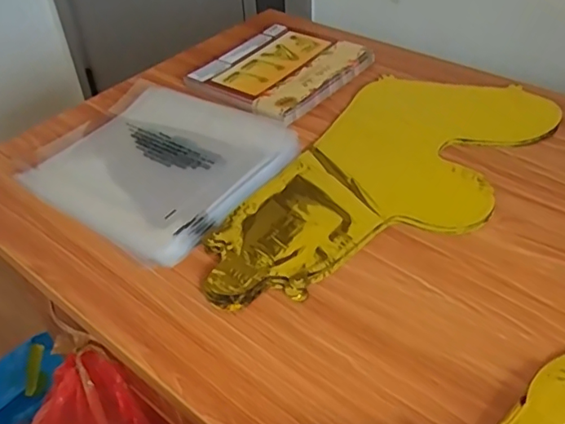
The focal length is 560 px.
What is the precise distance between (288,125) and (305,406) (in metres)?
0.330

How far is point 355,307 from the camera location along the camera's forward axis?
1.431 ft

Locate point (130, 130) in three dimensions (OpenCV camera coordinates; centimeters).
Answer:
(-17.0, -9.0, 61.9)

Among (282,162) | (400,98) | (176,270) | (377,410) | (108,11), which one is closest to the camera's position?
(377,410)

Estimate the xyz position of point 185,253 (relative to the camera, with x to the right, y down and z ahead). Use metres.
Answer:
(-0.085, 0.036, 0.487)

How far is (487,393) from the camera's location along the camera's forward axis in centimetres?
37.6

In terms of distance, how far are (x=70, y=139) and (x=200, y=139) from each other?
14.5 cm

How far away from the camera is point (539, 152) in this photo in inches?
22.39

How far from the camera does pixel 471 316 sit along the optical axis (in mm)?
425

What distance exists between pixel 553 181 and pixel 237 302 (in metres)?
0.327

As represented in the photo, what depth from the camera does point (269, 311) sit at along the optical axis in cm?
43.7

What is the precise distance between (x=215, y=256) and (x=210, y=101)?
0.799 ft

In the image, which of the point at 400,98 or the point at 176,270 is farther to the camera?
the point at 400,98

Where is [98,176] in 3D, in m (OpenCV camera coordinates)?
(-0.193, -0.037, 0.582)

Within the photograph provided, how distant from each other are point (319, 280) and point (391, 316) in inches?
2.55

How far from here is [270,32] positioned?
0.774m

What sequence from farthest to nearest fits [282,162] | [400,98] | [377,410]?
[400,98] > [282,162] > [377,410]

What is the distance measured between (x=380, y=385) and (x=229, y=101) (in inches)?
15.31

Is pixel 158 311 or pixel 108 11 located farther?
pixel 108 11

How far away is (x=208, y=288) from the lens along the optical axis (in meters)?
0.451

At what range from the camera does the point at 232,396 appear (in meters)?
0.385

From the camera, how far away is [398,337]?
1.365 feet

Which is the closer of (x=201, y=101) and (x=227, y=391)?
(x=227, y=391)
